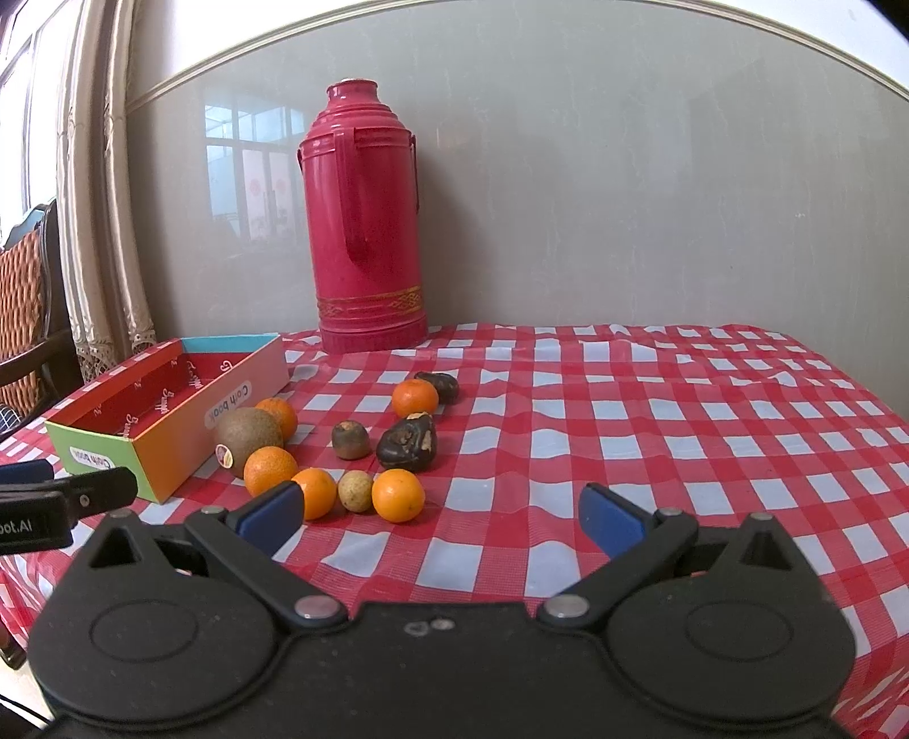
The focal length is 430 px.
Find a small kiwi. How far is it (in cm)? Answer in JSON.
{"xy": [351, 439], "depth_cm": 31.3}
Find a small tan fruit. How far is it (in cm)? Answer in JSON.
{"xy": [355, 490], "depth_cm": 25.2}
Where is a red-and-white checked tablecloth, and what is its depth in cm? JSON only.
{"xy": [654, 432], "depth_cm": 31.7}
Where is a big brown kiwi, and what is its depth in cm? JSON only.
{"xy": [249, 441], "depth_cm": 28.5}
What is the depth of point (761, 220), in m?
0.48
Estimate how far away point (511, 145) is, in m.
0.53
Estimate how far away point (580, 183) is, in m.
0.54
